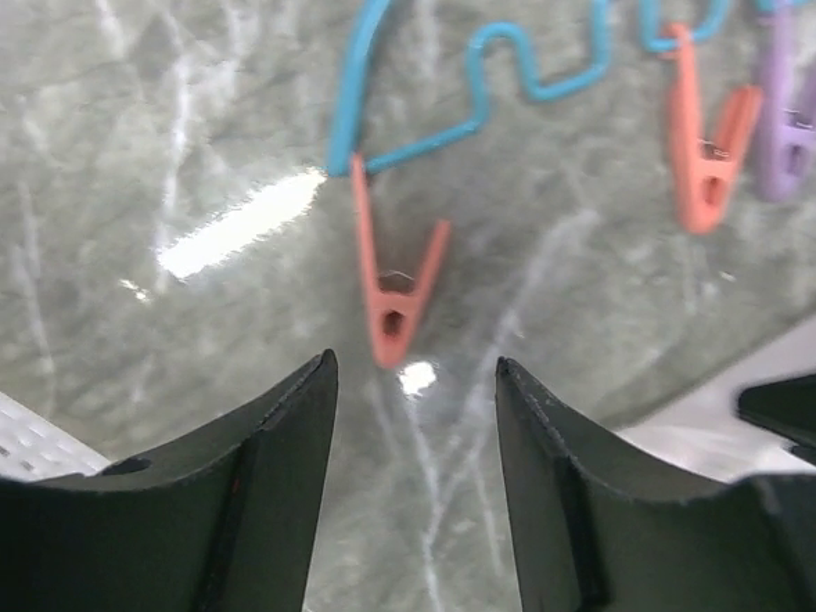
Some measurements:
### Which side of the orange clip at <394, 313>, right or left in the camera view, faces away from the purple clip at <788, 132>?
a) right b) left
b) left

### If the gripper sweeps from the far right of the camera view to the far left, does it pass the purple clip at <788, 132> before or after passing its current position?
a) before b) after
a) before

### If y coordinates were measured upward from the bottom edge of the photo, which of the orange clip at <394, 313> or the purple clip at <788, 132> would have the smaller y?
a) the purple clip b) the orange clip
b) the orange clip

